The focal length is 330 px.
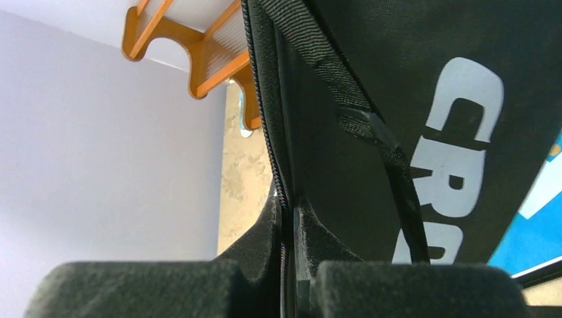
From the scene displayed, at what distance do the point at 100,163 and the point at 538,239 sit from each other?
821 mm

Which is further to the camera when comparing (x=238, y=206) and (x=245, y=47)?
(x=238, y=206)

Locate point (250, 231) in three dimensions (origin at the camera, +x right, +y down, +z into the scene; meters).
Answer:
(-0.009, 0.022, 0.100)

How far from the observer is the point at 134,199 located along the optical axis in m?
0.809

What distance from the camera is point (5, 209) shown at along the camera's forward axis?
666 mm

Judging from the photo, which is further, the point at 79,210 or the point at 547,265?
the point at 79,210

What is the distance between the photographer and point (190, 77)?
69.7cm

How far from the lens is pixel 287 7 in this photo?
0.099 metres

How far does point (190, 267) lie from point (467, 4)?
21.2cm

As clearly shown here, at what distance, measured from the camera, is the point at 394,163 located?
14.3 centimetres

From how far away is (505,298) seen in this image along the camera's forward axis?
31mm

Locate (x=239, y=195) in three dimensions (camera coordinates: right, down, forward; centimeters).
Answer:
(-10.1, 8.9, 81.3)

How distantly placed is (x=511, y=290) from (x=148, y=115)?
913mm

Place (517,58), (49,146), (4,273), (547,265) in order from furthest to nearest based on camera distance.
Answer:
(49,146) > (4,273) > (547,265) > (517,58)

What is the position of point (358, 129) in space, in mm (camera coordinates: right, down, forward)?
(32, -12, 136)

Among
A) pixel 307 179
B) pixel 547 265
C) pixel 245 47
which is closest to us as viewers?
pixel 307 179

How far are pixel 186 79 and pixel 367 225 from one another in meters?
0.862

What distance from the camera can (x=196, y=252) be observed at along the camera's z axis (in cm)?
87.6

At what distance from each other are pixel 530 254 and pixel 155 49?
847 mm

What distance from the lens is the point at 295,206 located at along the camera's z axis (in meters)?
0.121

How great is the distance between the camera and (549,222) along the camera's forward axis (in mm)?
308

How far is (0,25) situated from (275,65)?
34.13 inches

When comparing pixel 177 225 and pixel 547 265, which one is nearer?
pixel 547 265
